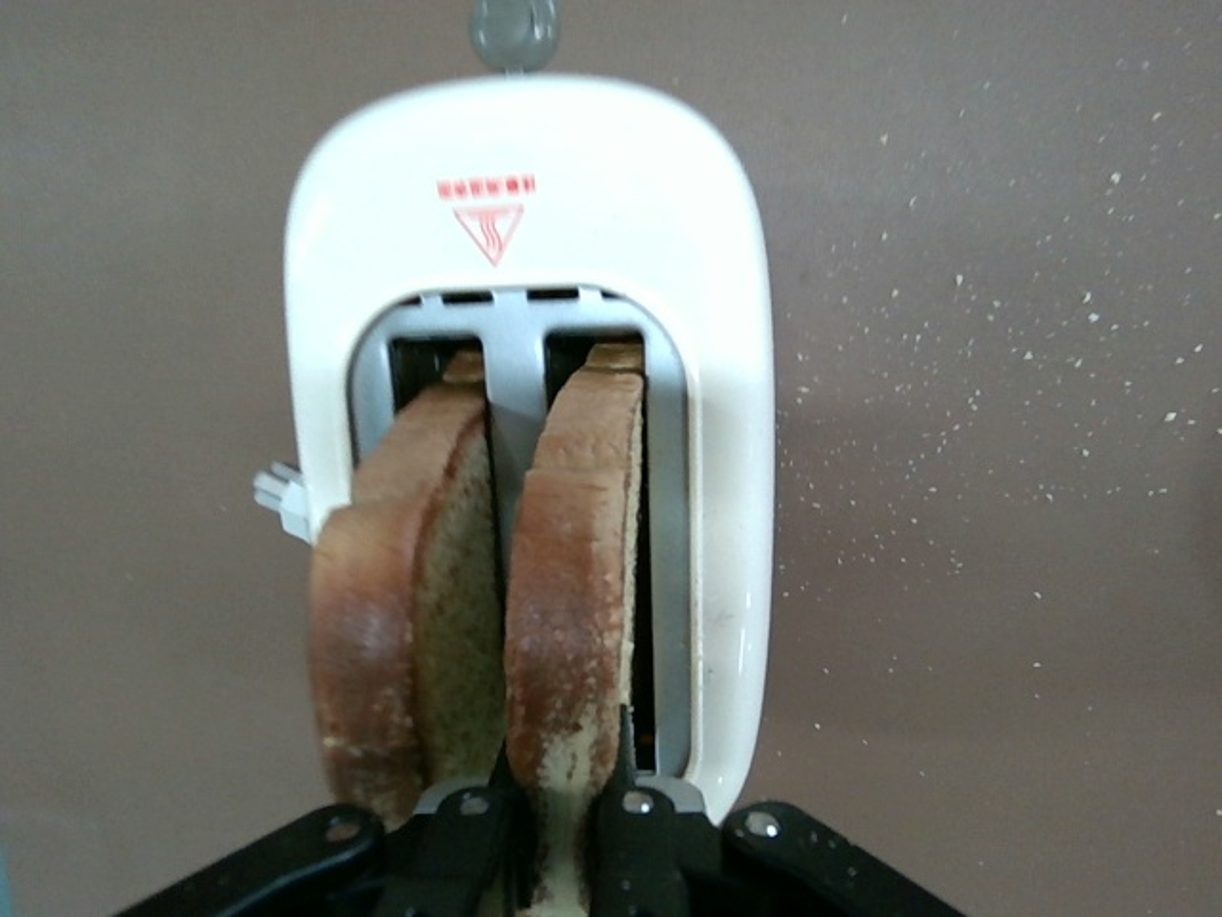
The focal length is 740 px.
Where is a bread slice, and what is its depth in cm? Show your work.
Pixel: (569, 600)
Edges: (507, 627), (631, 633)
Apparent span = √((631 - 507)² + (633 - 627)²) = 124 px
Physical span ≈ 2.1 cm
Distance from the camera = focal length · physical span / apparent span = 740 · 2.1 / 124 = 12.5 cm
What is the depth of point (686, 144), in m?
0.172
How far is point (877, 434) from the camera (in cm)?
33.8
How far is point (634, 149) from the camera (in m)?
0.170
